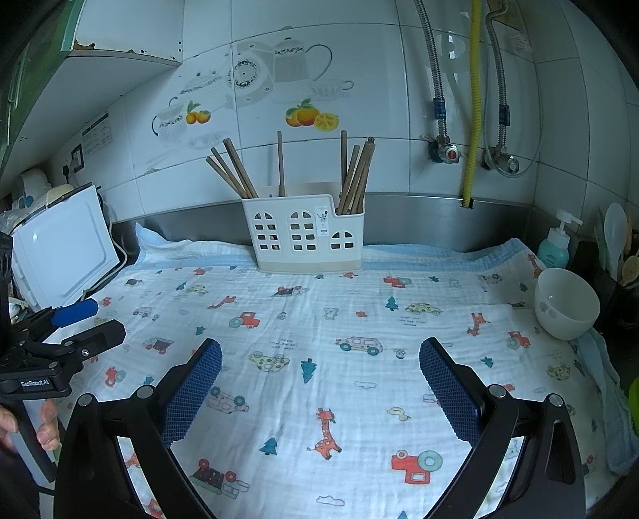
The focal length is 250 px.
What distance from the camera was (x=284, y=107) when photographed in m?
0.386

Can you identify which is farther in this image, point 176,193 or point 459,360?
point 176,193

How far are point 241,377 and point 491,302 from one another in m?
0.368

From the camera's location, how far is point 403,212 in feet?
1.454

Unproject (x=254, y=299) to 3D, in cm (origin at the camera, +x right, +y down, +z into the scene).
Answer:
(-10.1, 4.3, 37.7)

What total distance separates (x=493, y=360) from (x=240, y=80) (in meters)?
0.618

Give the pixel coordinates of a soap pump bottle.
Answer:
(555, 243)

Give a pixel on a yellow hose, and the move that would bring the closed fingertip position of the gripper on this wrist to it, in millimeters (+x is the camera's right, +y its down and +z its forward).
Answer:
(473, 100), offset (277, -344, 164)

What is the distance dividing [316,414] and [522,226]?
55.7 cm

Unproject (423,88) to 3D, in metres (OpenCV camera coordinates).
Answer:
(0.195, -0.338, 0.331)

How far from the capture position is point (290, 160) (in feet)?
1.450

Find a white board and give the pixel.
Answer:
(64, 248)

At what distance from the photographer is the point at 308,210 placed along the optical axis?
14.26 inches

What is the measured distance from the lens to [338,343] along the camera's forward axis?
28.9cm

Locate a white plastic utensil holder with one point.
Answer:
(306, 233)

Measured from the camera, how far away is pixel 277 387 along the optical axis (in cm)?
23.7

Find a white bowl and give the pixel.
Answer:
[566,303]

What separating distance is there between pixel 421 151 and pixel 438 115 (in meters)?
0.085

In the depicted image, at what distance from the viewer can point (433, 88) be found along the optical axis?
326 millimetres

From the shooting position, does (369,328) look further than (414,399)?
Yes

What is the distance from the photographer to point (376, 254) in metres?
0.461

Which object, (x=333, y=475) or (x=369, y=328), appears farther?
(x=369, y=328)
